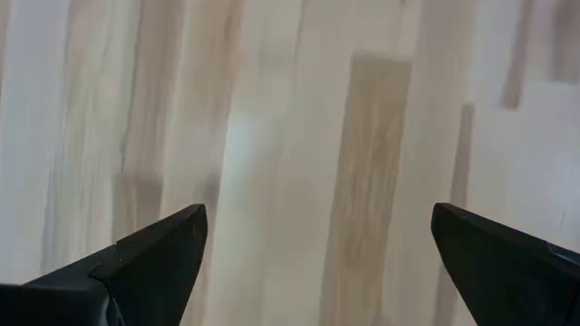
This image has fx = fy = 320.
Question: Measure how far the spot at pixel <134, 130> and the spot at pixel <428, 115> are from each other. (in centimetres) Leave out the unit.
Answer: 22.5

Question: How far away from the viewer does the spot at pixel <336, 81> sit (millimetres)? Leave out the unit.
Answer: 240

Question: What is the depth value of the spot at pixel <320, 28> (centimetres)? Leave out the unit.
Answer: 24.0

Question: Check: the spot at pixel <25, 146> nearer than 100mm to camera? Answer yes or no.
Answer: No

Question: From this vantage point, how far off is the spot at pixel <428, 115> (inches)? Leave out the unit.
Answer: 9.5

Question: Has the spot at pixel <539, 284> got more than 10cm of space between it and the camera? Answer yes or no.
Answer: No

